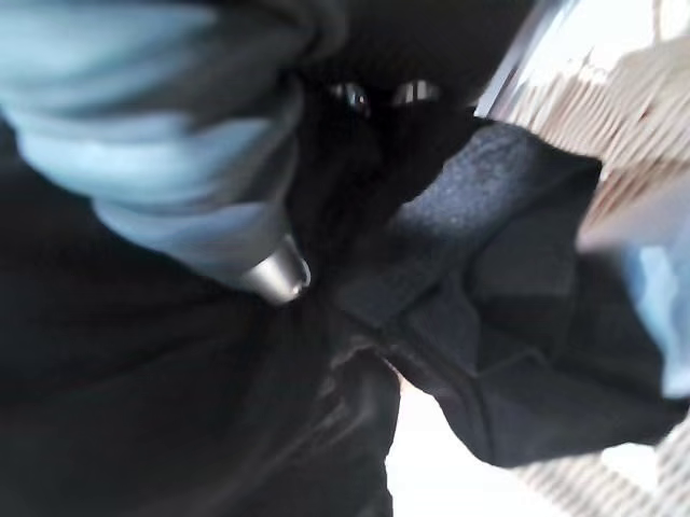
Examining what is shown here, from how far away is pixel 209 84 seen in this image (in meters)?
0.049

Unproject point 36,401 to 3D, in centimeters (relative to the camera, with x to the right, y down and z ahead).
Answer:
(-5.8, 2.5, 6.7)

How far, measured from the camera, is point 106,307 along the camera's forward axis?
0.243 feet

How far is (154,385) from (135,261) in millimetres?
28

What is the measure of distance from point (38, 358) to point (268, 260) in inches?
1.93

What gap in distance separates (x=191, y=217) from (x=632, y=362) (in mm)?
159

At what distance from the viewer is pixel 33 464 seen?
76mm

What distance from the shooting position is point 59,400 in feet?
0.224

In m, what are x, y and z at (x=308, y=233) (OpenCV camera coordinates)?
(-0.006, -0.012, 0.096)

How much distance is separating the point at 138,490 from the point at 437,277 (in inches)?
3.55

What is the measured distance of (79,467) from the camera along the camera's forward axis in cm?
7.6

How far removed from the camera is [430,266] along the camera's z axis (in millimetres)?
97

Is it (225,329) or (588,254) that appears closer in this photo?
(225,329)

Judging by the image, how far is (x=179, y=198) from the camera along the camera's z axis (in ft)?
0.199

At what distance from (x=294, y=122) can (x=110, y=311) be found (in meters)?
0.056

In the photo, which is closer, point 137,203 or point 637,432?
point 137,203

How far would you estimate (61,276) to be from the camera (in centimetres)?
7.1

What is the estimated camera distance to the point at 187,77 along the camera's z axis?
0.047 metres

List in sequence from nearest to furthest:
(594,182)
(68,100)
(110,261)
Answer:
1. (68,100)
2. (110,261)
3. (594,182)

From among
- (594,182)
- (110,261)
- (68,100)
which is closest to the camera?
(68,100)

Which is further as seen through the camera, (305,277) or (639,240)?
(639,240)

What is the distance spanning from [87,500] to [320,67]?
126 millimetres

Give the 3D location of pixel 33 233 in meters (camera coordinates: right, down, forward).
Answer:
(-0.061, -0.009, 0.070)
